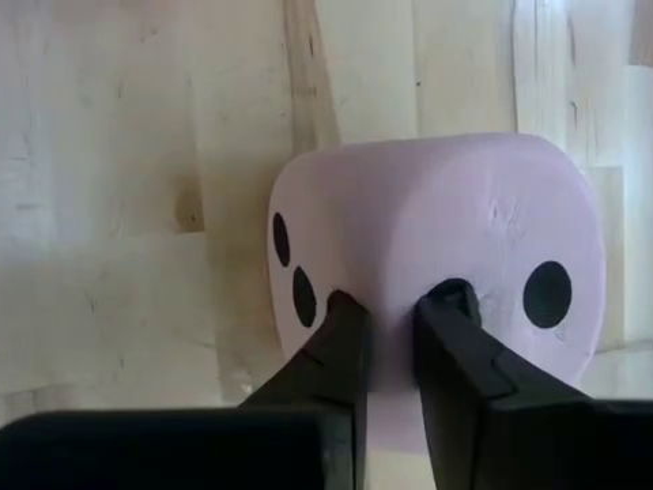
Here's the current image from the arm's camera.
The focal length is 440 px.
How far away from the viewer does the spot at 641,158 sit?
Answer:
8.1 in or so.
Tell me the distance from the viewpoint to the pink dotted die at 431,259.
Answer:
It's 3.8 in away.
In this picture, how far from the camera is the spot at 316,178?
Answer:
Roughly 4.6 in.
Is the spot at 207,345 more than 10 in from where the picture was taken?
Answer:
no
What is the depth value of the spot at 370,123?
Answer:
Close to 6.1 in.
Work out how far the spot at 641,385 is from the camera's viewpoint.
Answer:
8.4 in.
From where this photo was taken, how far away is the spot at 139,323?
Answer:
Around 5.5 in.
What's the camera's distance to the spot at 382,466?
Answer:
I'd say 6.9 in.
